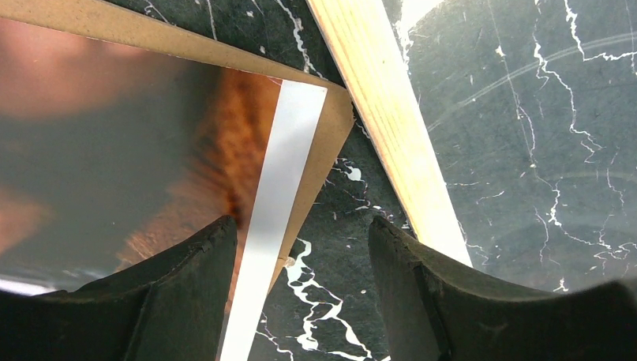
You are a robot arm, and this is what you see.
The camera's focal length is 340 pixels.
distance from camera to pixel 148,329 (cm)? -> 7
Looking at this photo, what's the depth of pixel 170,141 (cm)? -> 12
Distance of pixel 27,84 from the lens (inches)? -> 4
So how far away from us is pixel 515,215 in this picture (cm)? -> 17
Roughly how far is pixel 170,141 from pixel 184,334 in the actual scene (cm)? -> 7
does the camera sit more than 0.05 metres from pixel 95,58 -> yes
